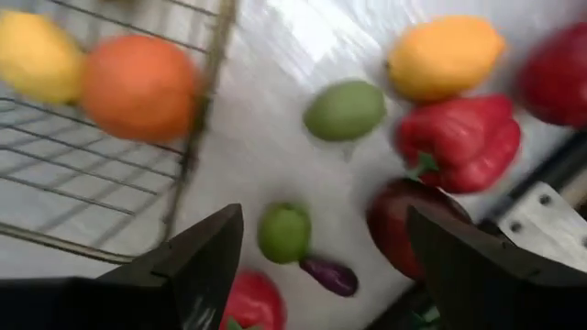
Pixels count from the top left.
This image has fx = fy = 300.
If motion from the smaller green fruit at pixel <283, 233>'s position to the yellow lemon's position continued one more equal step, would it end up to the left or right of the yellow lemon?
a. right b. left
a. right
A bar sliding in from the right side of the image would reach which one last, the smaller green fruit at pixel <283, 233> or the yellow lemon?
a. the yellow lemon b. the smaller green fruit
b. the smaller green fruit
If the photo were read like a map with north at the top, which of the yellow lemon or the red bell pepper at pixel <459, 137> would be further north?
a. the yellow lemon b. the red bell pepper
a. the yellow lemon
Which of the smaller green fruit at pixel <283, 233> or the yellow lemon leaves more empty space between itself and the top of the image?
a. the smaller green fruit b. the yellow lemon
a. the smaller green fruit
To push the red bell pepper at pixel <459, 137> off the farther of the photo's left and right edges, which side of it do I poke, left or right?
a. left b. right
b. right
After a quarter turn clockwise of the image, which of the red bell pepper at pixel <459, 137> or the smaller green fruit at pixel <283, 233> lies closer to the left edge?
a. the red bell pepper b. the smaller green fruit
b. the smaller green fruit
